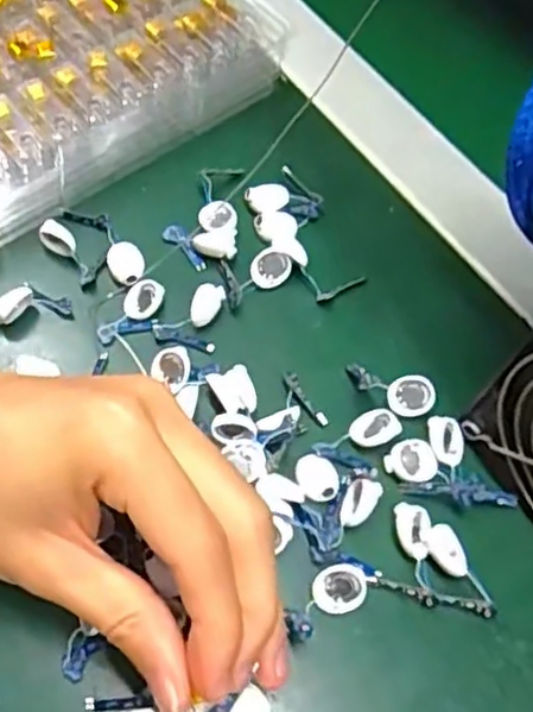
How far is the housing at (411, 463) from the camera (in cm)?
29.8
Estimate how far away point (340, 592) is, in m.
0.271
